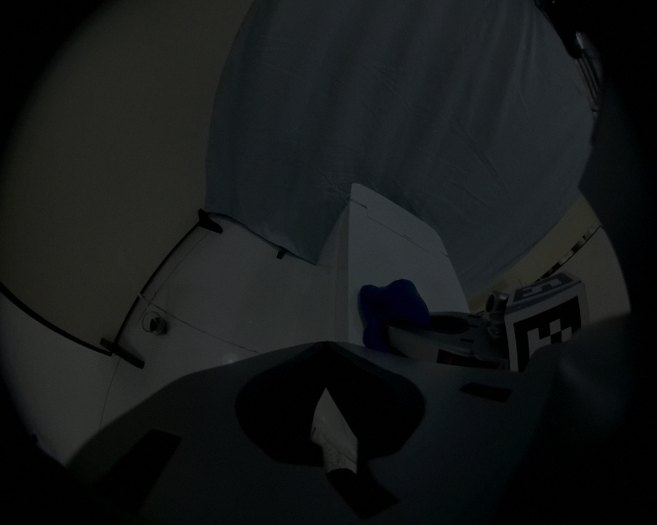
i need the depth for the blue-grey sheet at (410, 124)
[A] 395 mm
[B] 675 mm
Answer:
A
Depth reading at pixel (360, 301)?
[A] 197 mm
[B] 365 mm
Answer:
A
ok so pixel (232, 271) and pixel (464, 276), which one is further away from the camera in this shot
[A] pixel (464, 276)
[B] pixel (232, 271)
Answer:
A
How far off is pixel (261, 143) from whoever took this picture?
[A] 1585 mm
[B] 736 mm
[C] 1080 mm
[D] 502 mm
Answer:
D
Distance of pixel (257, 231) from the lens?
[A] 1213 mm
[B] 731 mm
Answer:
B
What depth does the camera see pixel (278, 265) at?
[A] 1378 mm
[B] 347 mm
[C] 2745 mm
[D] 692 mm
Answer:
D
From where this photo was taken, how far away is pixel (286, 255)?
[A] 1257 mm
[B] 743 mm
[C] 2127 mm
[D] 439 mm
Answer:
B
